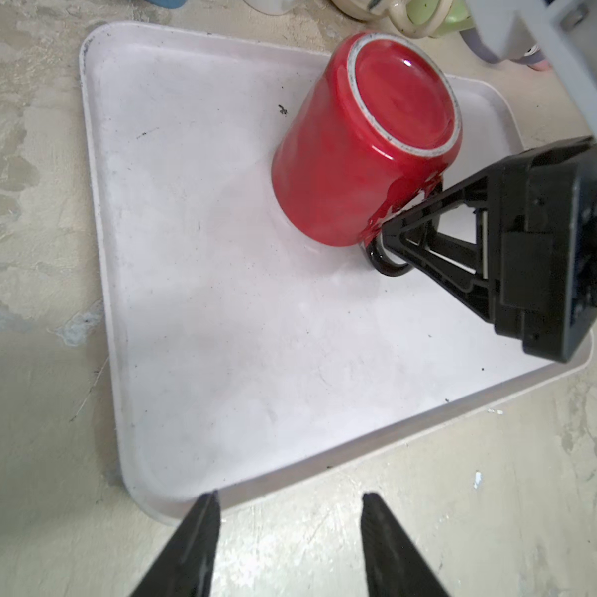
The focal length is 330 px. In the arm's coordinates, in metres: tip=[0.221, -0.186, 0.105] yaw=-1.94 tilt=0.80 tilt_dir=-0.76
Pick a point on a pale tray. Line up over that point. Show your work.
Pale tray: pixel (246, 336)
Going straight down, the gripper lands at: (233, 434)
Gap right in the image ≈ 0.004 m
Gap up in the image ≈ 0.048 m
Image right, in the arm's axes = (cos(yaw), sin(yaw)) = (cos(-1.94), sin(-1.94)) = (-0.361, -0.933)
Image up, in the arm's axes = (-sin(yaw), cos(yaw)) = (0.933, -0.361)
Move = gap right × image right + gap up × image up = 0.004 × (-0.361, -0.933) + 0.048 × (0.933, -0.361) = (0.043, -0.021) m
Goal = tip + move = (0.221, -0.186) + (0.043, -0.021) = (0.264, -0.207) m
Distance to move = √(0.043² + (-0.021)²) = 0.048 m
Lined up already (within 0.02 m)? 0.048 ≥ 0.02, so no
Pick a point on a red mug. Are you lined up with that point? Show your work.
Red mug: pixel (348, 170)
Going straight down, the gripper lands at: (233, 434)
Gap right in the image ≈ 0.040 m
Gap up in the image ≈ 0.119 m
Image right, in the arm's axes = (cos(yaw), sin(yaw)) = (cos(-1.94), sin(-1.94)) = (-0.361, -0.933)
Image up, in the arm's axes = (-sin(yaw), cos(yaw)) = (0.933, -0.361)
Move = gap right × image right + gap up × image up = 0.040 × (-0.361, -0.933) + 0.119 × (0.933, -0.361) = (0.097, -0.080) m
Goal = tip + move = (0.221, -0.186) + (0.097, -0.080) = (0.318, -0.266) m
Distance to move = √(0.097² + (-0.080)²) = 0.126 m
Lined up (within 0.02 m)? 0.126 ≥ 0.02, so no
